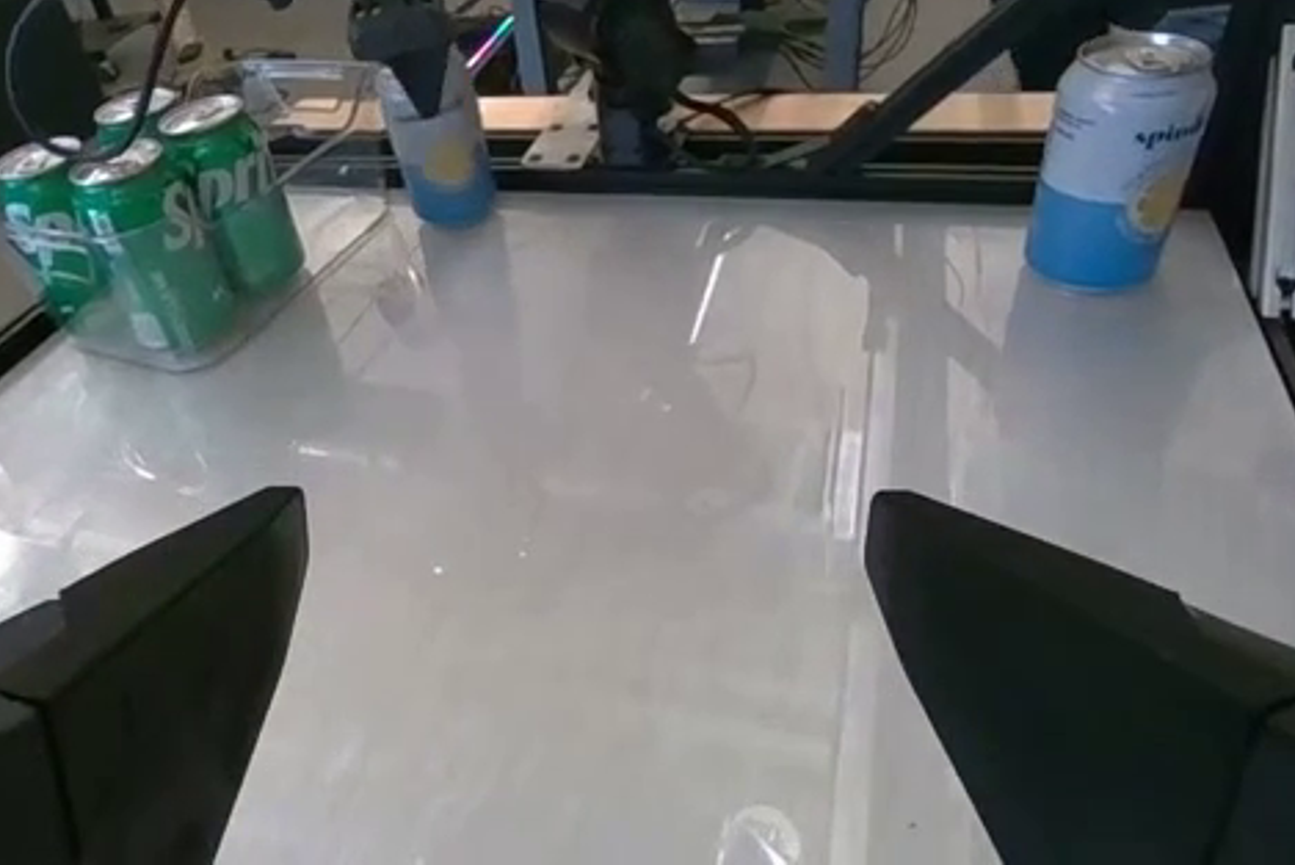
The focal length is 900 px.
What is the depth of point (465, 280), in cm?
60.3
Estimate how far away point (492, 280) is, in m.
0.60
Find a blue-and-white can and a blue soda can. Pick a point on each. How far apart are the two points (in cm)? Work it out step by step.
Blue-and-white can: at (1136, 87), depth ≈ 42.1 cm
Blue soda can: at (443, 147), depth ≈ 61.8 cm
Offset across the image ≈ 34.6 cm
Depth offset = 61.8 - 42.1 = 19.7 cm
Straight-line distance = sqrt(offset across the image^2 + depth offset^2) = sqrt(34.6^2 + 19.7^2) = 39.8 cm
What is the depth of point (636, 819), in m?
0.31
